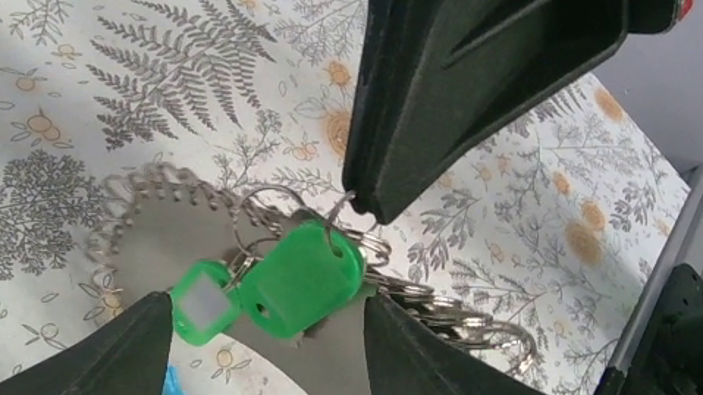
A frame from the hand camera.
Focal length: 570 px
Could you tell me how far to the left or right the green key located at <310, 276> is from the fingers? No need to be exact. About 1 cm right.
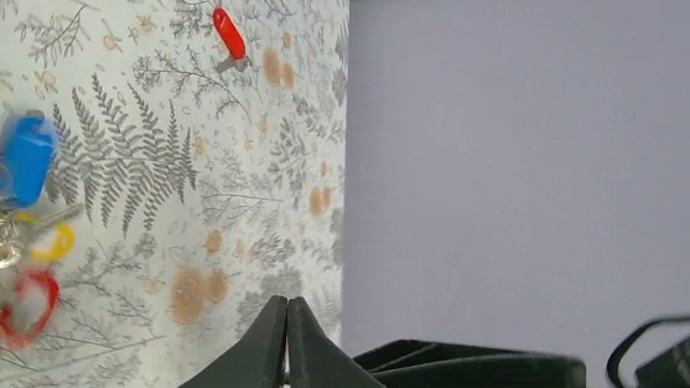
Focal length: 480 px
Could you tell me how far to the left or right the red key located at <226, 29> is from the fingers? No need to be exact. About 6 cm left.
